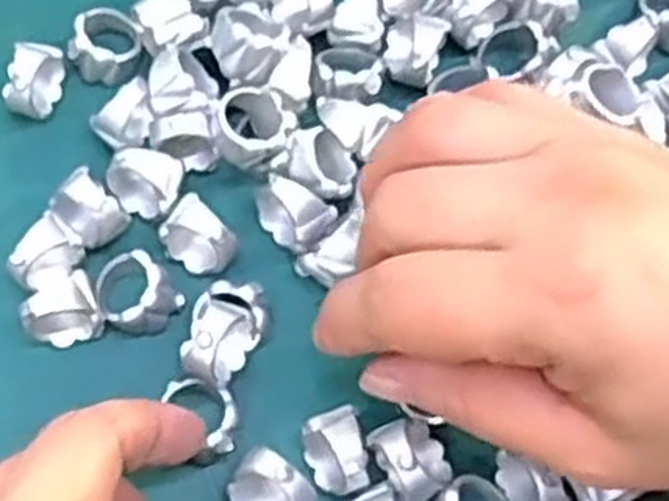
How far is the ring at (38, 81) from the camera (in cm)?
30.6
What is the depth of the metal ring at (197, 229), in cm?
29.1
